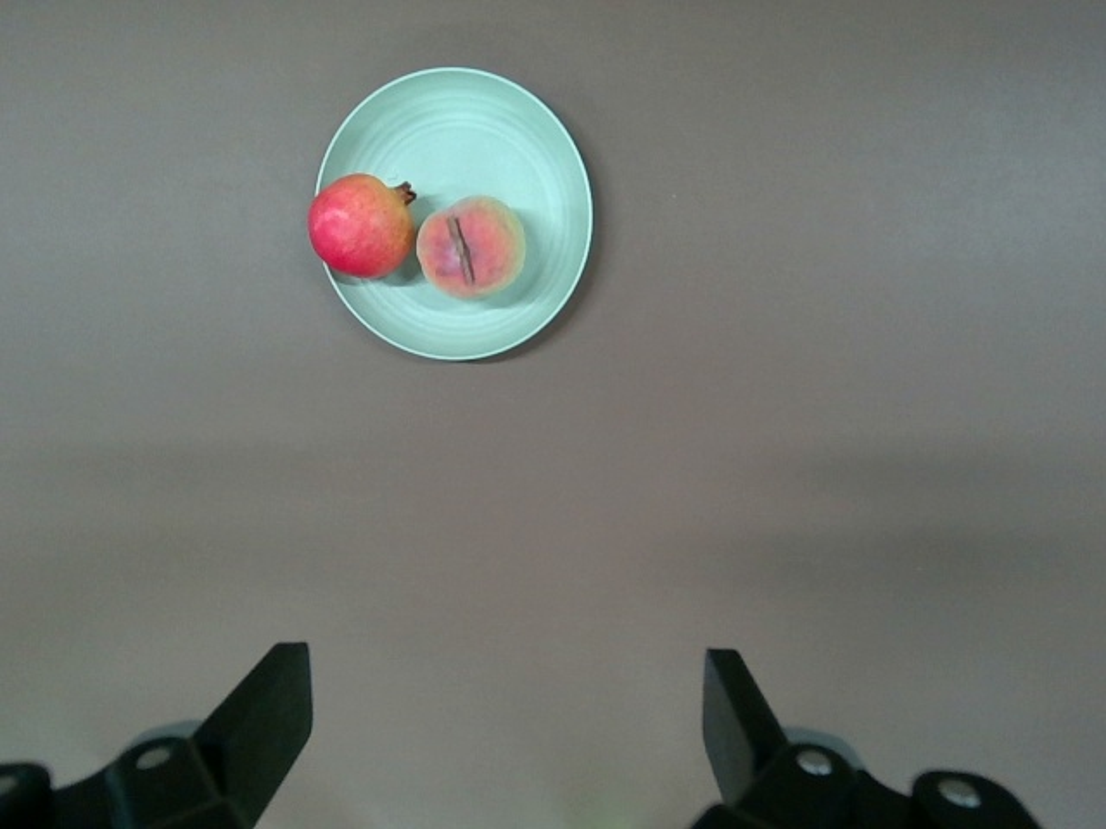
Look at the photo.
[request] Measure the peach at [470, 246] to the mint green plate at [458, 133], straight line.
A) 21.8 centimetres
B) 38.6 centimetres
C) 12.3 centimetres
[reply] C
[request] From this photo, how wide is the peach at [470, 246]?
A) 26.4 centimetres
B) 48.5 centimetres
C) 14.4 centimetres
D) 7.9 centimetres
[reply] D
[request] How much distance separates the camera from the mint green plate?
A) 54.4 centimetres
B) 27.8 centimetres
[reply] A
